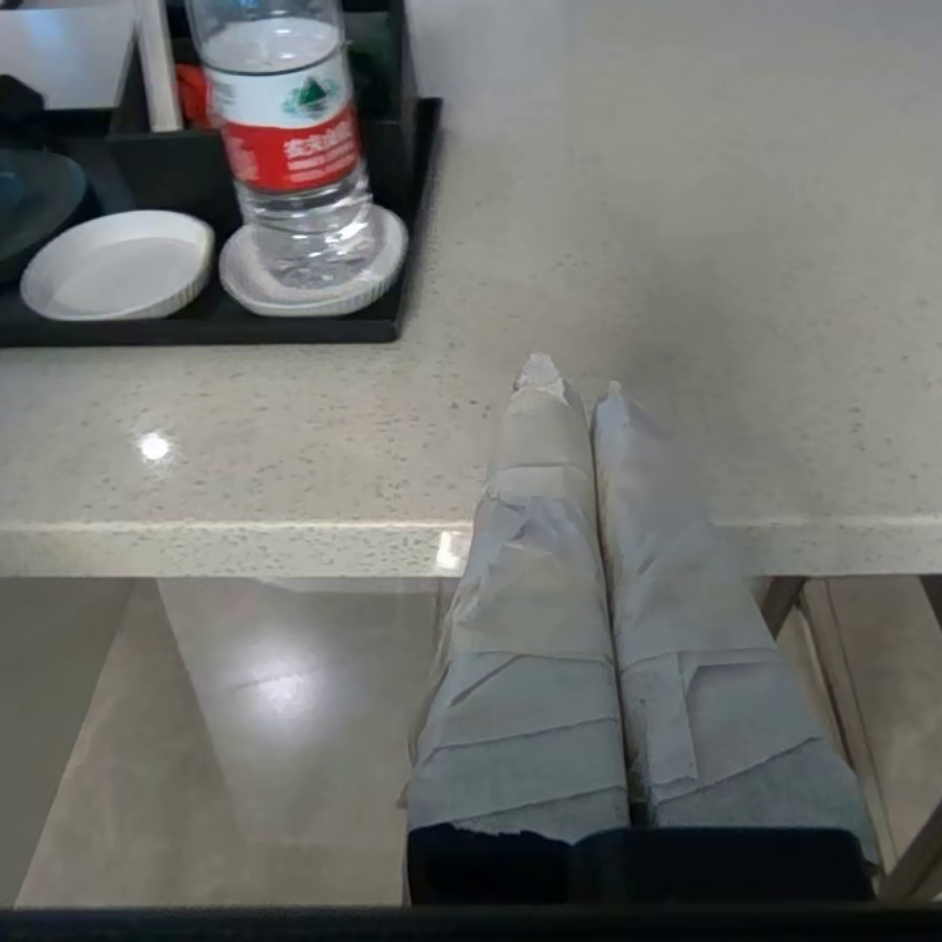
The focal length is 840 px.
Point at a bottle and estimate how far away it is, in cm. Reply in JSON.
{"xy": [268, 41], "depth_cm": 36.8}
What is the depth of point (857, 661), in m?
1.404
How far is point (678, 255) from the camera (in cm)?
47.6
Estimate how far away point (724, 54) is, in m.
0.645
